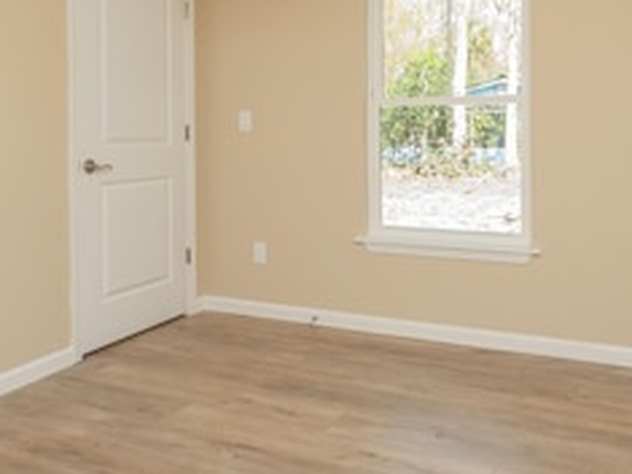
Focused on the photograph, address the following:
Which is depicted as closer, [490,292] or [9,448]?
[9,448]

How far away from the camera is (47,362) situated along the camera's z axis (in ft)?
10.8

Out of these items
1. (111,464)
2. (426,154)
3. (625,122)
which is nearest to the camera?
(111,464)

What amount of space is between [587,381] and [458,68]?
163 cm

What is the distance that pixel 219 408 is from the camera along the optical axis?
288cm

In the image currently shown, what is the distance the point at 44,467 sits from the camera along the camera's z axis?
2.45 meters

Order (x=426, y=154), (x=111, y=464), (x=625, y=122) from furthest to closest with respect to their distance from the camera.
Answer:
(x=426, y=154)
(x=625, y=122)
(x=111, y=464)

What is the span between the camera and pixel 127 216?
12.0 ft

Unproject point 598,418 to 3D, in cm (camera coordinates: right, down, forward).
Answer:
(111, 67, 272)

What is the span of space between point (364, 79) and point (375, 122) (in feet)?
0.83

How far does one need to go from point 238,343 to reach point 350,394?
0.91 metres

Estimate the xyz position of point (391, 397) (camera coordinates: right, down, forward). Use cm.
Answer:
(32, 64, 296)

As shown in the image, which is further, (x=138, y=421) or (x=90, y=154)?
(x=90, y=154)

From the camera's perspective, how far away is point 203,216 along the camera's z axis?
4.21 metres

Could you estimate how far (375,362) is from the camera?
11.1 ft

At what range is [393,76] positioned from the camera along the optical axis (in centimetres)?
361

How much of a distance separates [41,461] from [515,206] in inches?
94.0

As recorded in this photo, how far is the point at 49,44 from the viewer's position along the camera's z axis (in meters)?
3.05

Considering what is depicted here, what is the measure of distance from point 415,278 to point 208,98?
5.55 ft

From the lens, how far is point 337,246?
12.7 ft

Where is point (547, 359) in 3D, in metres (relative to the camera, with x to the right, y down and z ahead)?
(1.14, 0.56, 3.36)

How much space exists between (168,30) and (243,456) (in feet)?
7.96
